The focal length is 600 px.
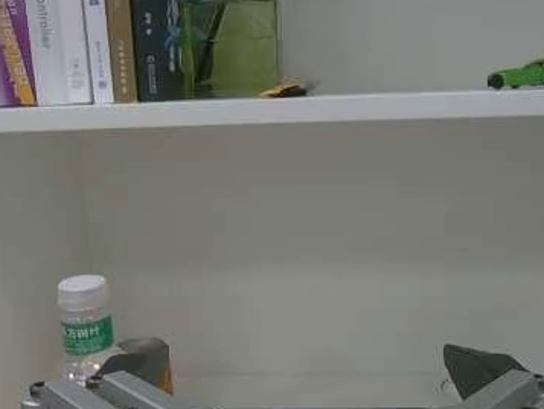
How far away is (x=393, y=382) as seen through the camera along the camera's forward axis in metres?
0.723

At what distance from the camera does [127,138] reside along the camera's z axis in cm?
71.0

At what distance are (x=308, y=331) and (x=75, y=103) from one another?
1.291 feet

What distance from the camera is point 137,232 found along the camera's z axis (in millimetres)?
734

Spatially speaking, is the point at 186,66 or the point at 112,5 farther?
the point at 186,66

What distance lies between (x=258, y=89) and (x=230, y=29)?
59mm

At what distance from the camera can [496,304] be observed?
71.4 centimetres

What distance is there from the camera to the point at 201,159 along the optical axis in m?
0.710

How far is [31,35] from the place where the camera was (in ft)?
1.691

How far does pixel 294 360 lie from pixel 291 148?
0.266 meters

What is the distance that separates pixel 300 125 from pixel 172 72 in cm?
20.2

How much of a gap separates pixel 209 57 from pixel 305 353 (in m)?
0.385

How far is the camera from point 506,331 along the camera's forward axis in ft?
2.359

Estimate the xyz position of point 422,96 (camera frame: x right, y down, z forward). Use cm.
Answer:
(11.0, -7.9, 43.9)

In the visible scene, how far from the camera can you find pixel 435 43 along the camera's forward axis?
66.3 centimetres

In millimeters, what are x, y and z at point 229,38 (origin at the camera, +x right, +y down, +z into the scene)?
(-39, -152, 556)

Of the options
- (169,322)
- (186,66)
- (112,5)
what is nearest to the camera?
(112,5)

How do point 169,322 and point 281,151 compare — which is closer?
point 281,151

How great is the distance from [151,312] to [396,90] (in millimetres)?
400

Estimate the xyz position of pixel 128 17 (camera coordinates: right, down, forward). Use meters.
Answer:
(-0.119, -0.155, 0.500)

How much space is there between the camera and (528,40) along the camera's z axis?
0.654m

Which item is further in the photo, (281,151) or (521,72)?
(281,151)

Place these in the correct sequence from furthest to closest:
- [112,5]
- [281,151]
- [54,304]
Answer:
[281,151], [54,304], [112,5]
